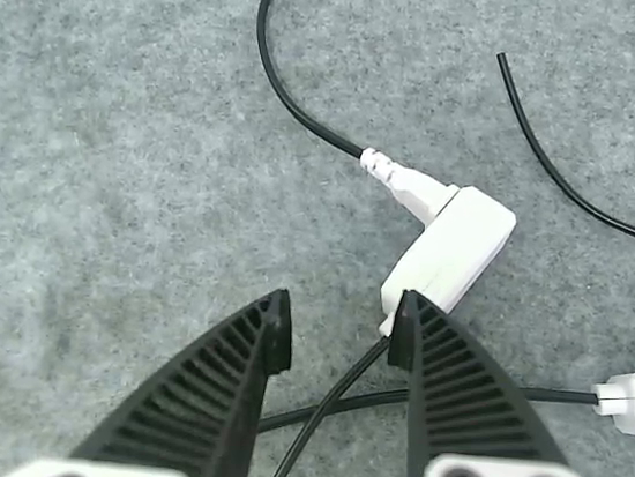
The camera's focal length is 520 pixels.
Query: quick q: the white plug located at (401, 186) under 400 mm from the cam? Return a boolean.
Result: true
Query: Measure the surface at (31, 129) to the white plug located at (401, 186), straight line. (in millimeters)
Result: 145 mm
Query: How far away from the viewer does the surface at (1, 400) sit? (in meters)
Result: 0.177 m
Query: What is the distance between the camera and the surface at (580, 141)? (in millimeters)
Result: 209 mm
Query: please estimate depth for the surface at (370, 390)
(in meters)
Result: 0.177 m
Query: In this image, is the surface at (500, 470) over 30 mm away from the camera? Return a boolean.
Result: true
